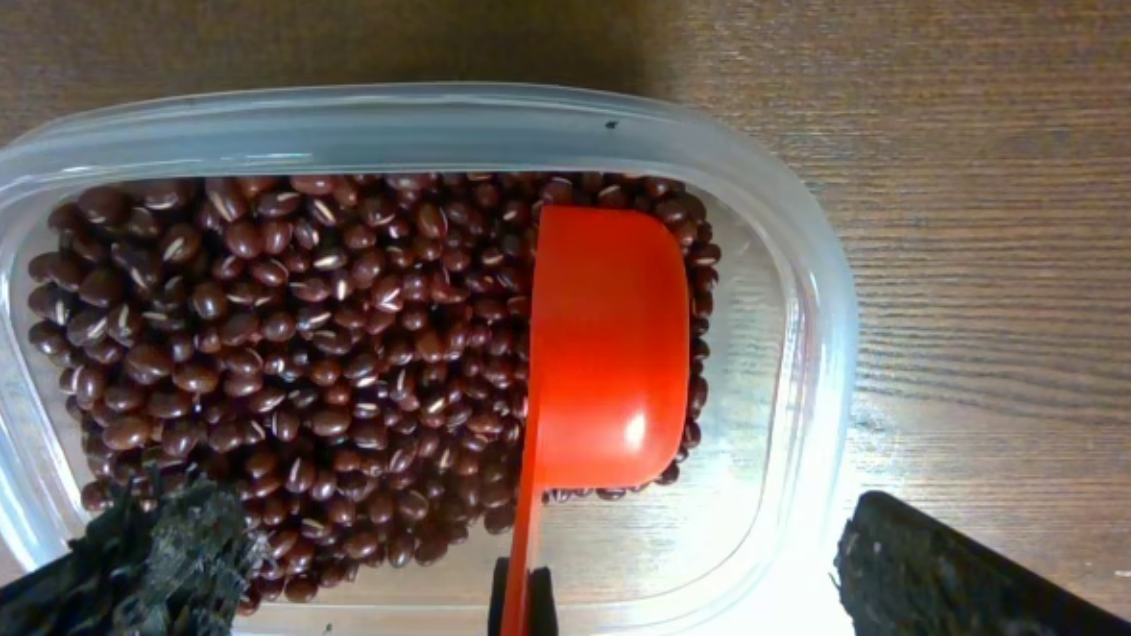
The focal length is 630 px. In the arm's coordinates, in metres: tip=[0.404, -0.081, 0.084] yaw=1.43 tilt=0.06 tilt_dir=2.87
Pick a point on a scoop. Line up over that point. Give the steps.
Scoop: at (607, 331)
Where the gripper would land: (552, 437)
Error right in the image ≈ 0.010 m
Error up in the image ≈ 0.019 m
Image right, in the arm's axes = (cos(yaw), sin(yaw)) = (cos(1.43), sin(1.43)) = (0.140, 0.990)
Image up, in the arm's axes = (-sin(yaw), cos(yaw)) = (-0.990, 0.140)
Move = error right * image right + error up * image up = 0.010 * (0.140, 0.990) + 0.019 * (-0.990, 0.140) = (-0.017, 0.013) m
Goal = tip + move = (0.404, -0.081) + (-0.017, 0.013) = (0.387, -0.068) m
Distance to move = sqrt((-0.017)^2 + 0.013^2) = 0.021 m
Lined up to begin with (within 0.02 m)? 0.021 >= 0.02, so no
